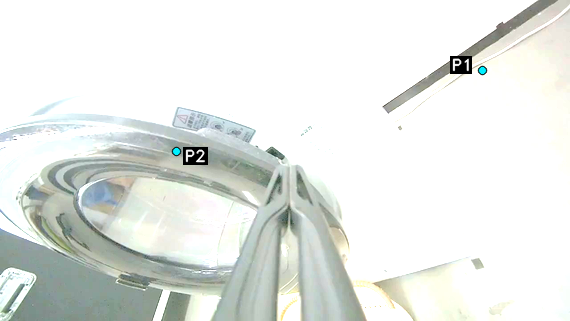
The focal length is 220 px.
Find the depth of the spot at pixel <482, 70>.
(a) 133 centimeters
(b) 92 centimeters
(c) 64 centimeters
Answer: c
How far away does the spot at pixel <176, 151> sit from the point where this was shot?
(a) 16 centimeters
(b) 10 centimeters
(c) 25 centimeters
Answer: a
